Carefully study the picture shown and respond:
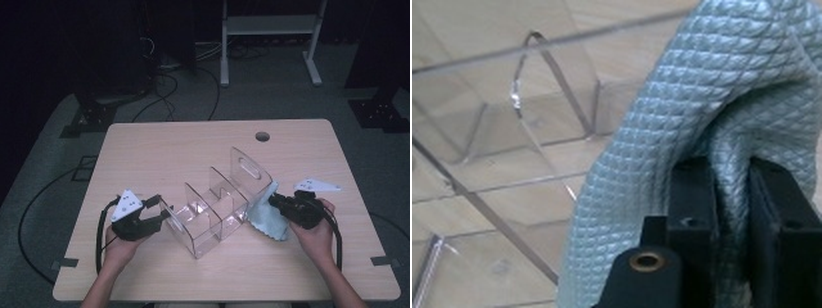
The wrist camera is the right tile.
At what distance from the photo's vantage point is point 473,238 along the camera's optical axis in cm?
23.2

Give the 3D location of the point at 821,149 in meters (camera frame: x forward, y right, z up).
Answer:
(0.203, 0.101, 0.003)

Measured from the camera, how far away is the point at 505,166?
263 mm

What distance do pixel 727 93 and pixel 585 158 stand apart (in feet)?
0.550

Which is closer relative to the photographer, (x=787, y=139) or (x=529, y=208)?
(x=787, y=139)

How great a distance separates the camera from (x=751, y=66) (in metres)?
0.082

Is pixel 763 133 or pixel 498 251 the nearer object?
pixel 763 133

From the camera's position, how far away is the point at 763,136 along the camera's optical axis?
9.3 centimetres

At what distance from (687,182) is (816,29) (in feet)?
0.136

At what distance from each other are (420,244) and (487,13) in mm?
246

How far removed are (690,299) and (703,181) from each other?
0.024 m

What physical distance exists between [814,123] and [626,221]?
0.048 meters

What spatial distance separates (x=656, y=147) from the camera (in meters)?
0.092

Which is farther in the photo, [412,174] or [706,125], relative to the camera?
[412,174]

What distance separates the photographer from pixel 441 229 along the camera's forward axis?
0.802ft

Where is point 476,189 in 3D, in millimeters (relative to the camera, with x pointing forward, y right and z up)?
(258, -77, -20)

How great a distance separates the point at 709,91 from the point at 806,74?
2.1 cm

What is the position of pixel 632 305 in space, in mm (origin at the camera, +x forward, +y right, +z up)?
(59, 2, -20)

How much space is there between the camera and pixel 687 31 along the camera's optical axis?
0.278 feet

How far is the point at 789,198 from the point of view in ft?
0.252

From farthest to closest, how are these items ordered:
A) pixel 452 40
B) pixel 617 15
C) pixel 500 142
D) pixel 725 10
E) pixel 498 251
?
pixel 452 40, pixel 617 15, pixel 500 142, pixel 498 251, pixel 725 10

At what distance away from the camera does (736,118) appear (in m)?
0.091

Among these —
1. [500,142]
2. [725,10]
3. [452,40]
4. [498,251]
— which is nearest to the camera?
[725,10]
